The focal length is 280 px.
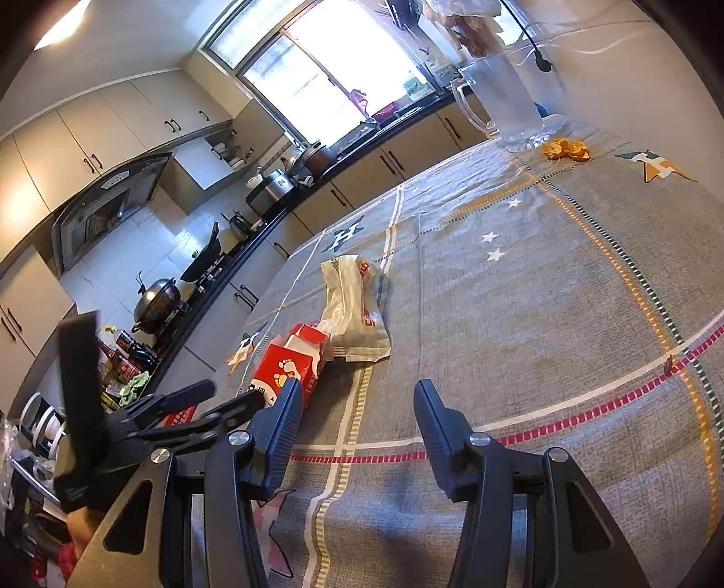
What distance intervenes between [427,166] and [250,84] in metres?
1.670

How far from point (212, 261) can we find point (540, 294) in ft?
5.179

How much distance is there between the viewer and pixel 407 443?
0.144 m

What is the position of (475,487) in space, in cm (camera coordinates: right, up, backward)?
(3.3, -4.9, -6.1)

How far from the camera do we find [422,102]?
144.3cm

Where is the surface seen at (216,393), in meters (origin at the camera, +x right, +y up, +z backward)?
(-0.219, -0.126, -0.378)

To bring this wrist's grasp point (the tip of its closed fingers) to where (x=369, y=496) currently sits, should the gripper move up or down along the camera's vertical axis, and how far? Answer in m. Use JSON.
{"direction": "down", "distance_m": 0.067}

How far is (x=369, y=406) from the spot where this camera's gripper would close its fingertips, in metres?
0.062

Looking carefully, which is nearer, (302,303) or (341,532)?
(341,532)

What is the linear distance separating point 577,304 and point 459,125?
4.722ft

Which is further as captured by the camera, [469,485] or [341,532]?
[341,532]

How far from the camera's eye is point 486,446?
0.070 meters

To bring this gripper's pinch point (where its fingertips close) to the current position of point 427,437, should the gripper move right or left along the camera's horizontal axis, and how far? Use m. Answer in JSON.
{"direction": "right", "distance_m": 0.024}

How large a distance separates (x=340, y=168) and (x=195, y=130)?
114.0cm

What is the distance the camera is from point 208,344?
102.4cm

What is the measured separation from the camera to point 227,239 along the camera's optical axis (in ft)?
6.145

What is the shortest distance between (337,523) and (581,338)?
164 millimetres

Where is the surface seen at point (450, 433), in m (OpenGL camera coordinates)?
(0.030, -0.039, -0.079)

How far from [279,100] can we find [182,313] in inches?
71.66

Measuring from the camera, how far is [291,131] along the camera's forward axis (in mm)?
1854

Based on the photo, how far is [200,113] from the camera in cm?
144.5

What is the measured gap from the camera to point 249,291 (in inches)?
50.29

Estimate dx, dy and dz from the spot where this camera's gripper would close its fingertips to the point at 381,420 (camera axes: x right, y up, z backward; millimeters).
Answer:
(15, -33, -39)

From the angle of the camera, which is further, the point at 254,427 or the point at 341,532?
the point at 341,532

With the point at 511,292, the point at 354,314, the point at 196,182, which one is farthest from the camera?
the point at 196,182

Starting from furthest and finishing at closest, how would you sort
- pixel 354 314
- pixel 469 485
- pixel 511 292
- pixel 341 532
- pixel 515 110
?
1. pixel 515 110
2. pixel 354 314
3. pixel 511 292
4. pixel 341 532
5. pixel 469 485

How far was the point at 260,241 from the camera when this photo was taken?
4.705ft
